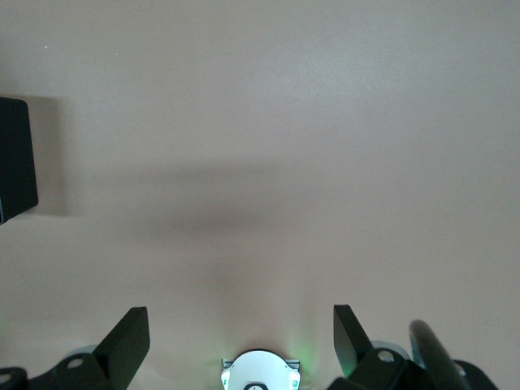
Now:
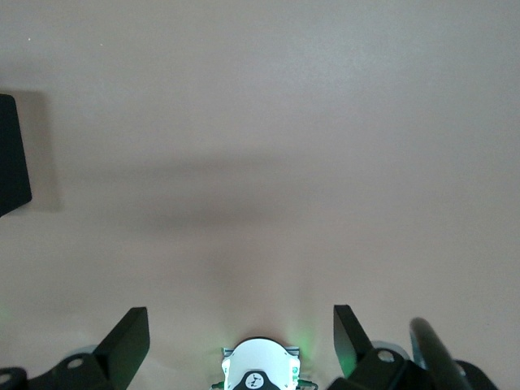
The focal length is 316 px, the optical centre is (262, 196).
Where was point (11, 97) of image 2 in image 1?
[24, 102]
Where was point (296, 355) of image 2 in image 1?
[296, 368]
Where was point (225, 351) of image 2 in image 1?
[225, 362]
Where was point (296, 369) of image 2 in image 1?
[296, 382]
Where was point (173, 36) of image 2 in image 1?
[187, 48]
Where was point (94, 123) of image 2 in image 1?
[105, 130]
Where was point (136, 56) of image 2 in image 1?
[150, 67]
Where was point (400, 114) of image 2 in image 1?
[407, 132]
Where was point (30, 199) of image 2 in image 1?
[36, 203]
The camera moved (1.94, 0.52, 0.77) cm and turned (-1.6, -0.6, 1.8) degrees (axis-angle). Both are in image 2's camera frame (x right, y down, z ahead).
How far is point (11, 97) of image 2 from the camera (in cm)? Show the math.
Same point in image 1: (24, 102)
Lens distortion: small
Without the rotation = (24, 102) rotated by (1.6, 0.6, -1.8) degrees = (24, 101)
Parallax in x = 24 − 11 = 13 px
Pixels from centre = 24 − 262 = -238 px
Depth = (focal length × move right − pixels from centre × move ahead) / parallax = (316 × 1.94 − (-238) × 0.77) / 13 = (613.04 − (-183.26)) / 13 = 796.3 / 13 = 61.3 cm
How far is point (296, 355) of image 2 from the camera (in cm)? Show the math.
Same point in image 1: (296, 368)
Lens distortion: small
Without the rotation = (296, 368) rotated by (1.6, 0.6, -1.8) degrees = (304, 356)
Parallax in x = 304 − 296 = 8 px, too small to triangulate
Depth by eye ≈ 75.1 cm
